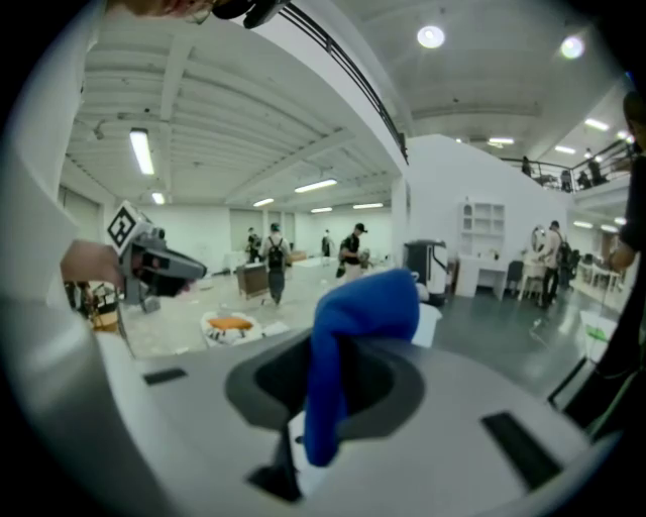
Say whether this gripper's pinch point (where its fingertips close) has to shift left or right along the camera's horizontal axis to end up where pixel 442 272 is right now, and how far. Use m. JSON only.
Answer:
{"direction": "right", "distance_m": 1.828}

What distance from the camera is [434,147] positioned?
2638 millimetres

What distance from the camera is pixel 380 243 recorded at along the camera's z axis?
5.792 meters

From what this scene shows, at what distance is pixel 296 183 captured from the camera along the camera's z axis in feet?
12.772

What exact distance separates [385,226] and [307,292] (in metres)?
3.884

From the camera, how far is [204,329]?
4.475 feet

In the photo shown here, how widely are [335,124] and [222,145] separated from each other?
1.668 m

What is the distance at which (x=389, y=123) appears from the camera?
234.9cm

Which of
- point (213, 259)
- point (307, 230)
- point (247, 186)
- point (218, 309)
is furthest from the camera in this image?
point (307, 230)

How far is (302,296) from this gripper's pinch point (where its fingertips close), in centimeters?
361.8

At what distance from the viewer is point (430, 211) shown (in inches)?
114.38

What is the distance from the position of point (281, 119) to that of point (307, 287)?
147.21 inches

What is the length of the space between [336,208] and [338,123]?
181.81 inches

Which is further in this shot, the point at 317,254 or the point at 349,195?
the point at 317,254

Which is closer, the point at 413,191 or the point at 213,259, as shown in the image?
the point at 413,191

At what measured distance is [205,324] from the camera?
145.2 cm

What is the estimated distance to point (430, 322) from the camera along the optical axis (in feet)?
2.270

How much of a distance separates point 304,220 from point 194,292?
17.904ft

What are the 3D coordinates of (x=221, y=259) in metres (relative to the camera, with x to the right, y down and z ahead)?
(-4.005, 0.226, 4.977)

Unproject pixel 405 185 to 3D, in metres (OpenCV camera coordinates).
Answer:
(1.508, -1.330, 2.640)

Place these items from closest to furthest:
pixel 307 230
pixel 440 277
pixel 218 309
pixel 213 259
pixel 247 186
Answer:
pixel 440 277 → pixel 218 309 → pixel 247 186 → pixel 213 259 → pixel 307 230

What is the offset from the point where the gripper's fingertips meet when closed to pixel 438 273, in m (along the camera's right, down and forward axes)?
(1.754, 0.268, 1.975)

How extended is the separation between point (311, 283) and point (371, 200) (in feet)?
12.027

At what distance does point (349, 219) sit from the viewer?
255.72 inches

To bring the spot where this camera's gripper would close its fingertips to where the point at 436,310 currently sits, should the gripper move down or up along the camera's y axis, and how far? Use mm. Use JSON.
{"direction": "down", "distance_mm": 314}

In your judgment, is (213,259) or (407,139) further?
(213,259)

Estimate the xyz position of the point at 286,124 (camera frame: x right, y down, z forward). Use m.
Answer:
(-0.540, -1.638, 1.550)
